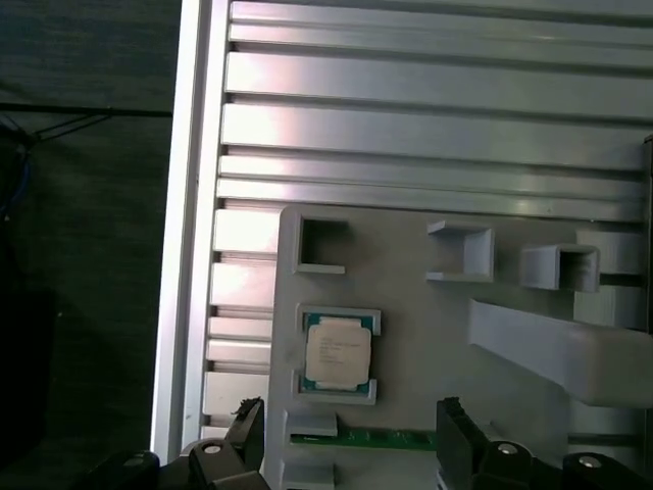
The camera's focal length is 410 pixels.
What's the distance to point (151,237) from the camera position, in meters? About 1.128 m.
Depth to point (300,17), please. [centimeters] About 30.6 cm.
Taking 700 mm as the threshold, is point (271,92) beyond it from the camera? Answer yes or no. No.
